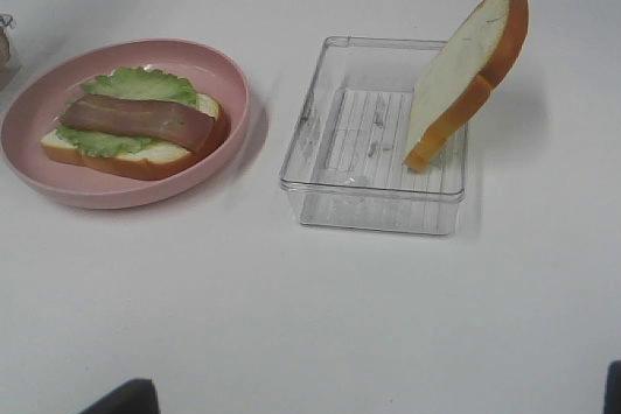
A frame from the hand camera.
in the photo, which way should the gripper shift sideways to get out of the way of the bread slice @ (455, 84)?
left
To reach the bacon, does the plate @ (74, 186) need to go left or right, judging by the image?
right
Does 20 cm of forward motion overshoot the bread slice, in terms of where the gripper's fingertips end up? (yes/no)
no
Direction in the image for moving the plate @ (74, 186) to the bacon? Answer up or down.
up
Starting at the plate @ (74, 186) in the picture, would you move down or up to reach the bread slice?
up
